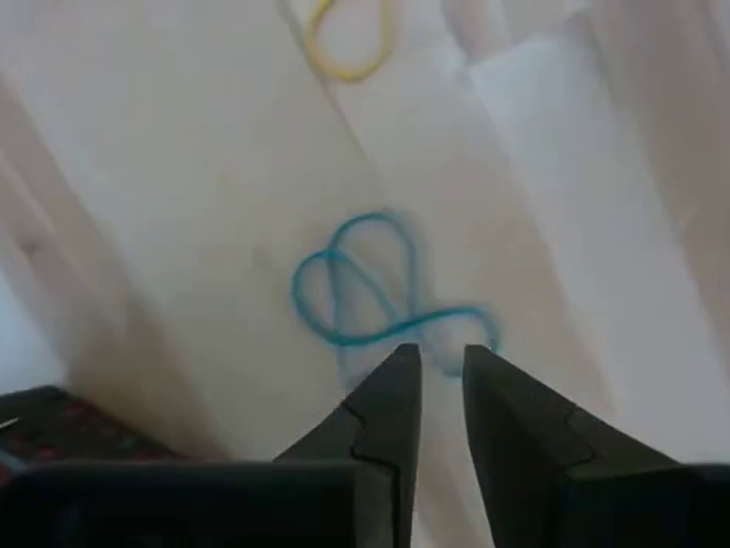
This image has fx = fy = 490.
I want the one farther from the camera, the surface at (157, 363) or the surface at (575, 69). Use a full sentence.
Of the surface at (157, 363) and the surface at (575, 69), the one farther from the camera is the surface at (157, 363).
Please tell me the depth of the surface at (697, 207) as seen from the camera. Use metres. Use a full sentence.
From the lens, the surface at (697, 207) is about 0.167 meters away.
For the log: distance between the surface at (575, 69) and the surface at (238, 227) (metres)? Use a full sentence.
A straight line from the surface at (575, 69) to the surface at (238, 227) would be 0.127 meters long.
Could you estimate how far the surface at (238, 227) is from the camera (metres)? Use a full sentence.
The range from the camera to the surface at (238, 227) is 0.177 meters.
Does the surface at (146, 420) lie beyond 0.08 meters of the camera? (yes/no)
yes
